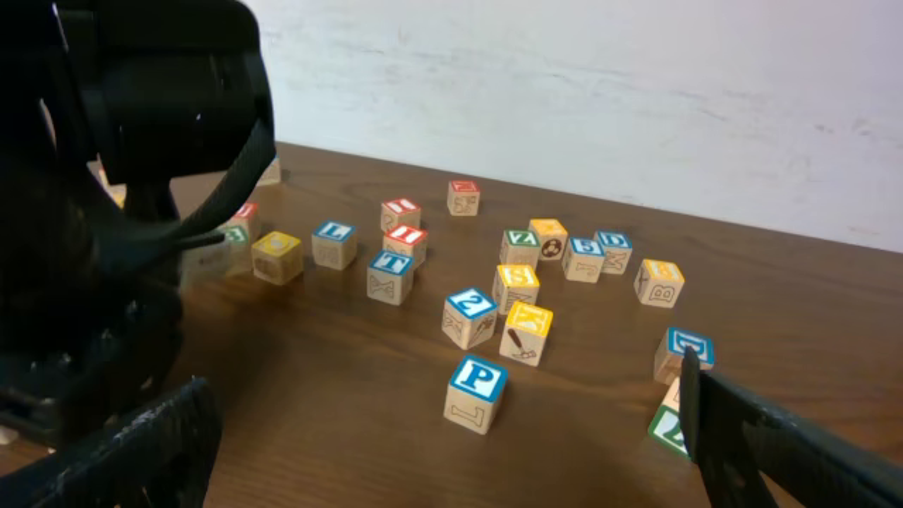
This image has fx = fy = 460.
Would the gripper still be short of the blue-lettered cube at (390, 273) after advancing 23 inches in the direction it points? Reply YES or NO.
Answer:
NO
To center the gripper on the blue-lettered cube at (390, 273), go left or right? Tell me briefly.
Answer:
My answer: left.
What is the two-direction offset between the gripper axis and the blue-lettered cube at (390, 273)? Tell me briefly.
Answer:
Move 1.8 inches to the left and 3.7 inches down.
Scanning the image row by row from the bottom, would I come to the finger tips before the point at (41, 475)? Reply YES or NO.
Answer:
NO.
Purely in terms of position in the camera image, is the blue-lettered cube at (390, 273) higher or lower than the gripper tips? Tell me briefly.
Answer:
In the camera image, the blue-lettered cube at (390, 273) appears higher than the gripper tips.
